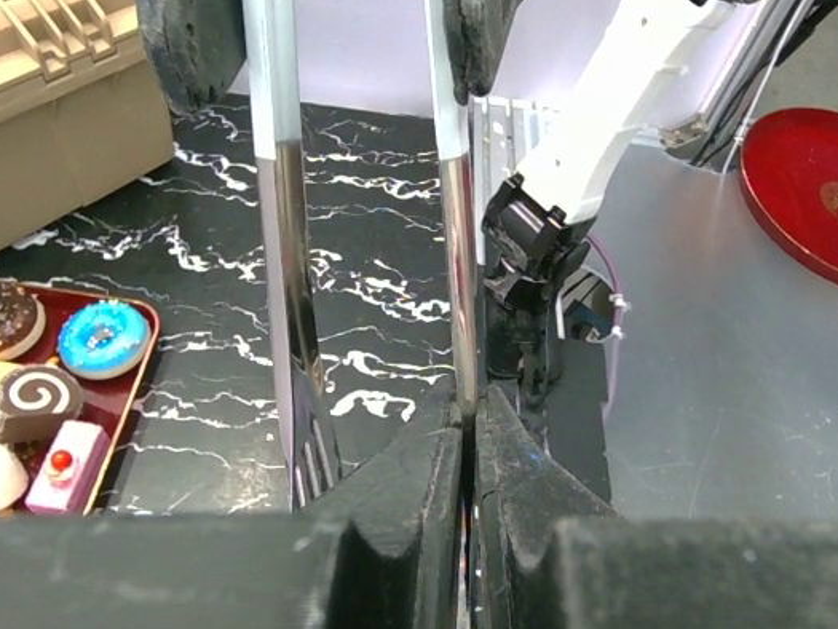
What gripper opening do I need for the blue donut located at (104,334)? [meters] 0.068 m.
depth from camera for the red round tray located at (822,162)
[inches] 35.2 in.
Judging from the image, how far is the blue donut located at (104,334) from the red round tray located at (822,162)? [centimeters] 85.1 cm.
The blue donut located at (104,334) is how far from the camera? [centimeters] 56.0 cm.
